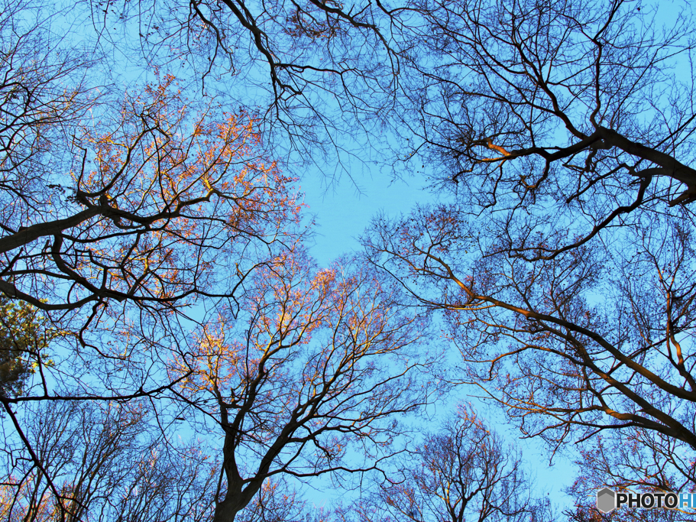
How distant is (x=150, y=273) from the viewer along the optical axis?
3.40m

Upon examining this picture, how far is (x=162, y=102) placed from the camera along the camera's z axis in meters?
4.52

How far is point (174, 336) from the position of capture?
330cm

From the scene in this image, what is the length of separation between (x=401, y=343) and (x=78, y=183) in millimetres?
7956

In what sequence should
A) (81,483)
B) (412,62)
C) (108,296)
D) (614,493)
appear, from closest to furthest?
(108,296) → (412,62) → (81,483) → (614,493)

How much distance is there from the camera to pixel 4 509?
10.9 m

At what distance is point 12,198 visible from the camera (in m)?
4.39

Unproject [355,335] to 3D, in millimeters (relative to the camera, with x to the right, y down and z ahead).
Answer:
(181, 1867, 9858)

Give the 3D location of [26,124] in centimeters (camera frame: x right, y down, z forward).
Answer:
(-333, -141, 401)

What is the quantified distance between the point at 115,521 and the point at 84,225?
6.04m

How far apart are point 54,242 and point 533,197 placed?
690 cm

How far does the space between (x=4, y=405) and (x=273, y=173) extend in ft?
12.9

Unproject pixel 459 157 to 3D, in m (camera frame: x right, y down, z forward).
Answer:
(1.83, -1.71, 6.56)

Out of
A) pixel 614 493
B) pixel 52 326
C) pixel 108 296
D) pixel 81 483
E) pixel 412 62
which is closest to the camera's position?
pixel 108 296

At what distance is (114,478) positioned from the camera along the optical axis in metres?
7.30

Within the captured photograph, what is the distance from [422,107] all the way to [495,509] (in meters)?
11.0

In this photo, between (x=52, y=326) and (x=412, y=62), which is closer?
(x=52, y=326)

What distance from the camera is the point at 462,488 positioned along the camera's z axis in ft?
36.5

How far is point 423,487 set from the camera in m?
11.6

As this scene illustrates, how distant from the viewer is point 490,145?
616 centimetres

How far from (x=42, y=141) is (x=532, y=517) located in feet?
47.3

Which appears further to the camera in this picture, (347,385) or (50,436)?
(347,385)

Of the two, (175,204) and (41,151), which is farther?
(175,204)
